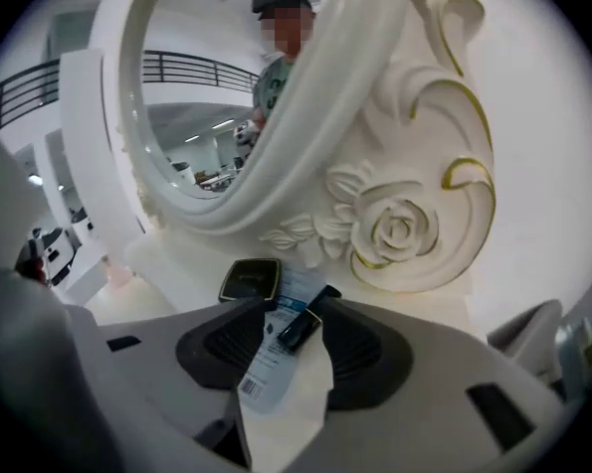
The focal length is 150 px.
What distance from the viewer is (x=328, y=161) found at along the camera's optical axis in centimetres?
9.8

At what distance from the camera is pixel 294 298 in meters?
0.165

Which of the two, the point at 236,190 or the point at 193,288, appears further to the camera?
the point at 193,288

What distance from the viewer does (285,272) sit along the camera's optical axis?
198 millimetres

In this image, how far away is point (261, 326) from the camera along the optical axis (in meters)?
0.097

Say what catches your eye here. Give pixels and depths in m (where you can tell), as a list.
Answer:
- black compact [249,280]: 0.167 m
- black tube [318,300]
- flat barcoded packet [269,359]: 0.115 m

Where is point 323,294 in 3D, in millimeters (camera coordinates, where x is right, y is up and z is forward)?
(31, -65, 160)

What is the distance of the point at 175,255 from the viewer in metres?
0.263

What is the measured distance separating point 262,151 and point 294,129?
3.1cm

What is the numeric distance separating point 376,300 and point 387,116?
17.0 cm

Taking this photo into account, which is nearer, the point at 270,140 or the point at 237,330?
the point at 237,330

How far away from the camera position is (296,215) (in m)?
0.142

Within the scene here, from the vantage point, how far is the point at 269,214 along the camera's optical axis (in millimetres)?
140

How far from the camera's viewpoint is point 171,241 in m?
0.308

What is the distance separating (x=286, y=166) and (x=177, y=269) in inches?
10.61

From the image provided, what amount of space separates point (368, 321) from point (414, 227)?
0.067 m

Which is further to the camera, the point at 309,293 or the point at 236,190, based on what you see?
the point at 309,293

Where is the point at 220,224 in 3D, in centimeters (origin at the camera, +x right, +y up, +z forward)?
(-9.5, 1.5, 17.5)
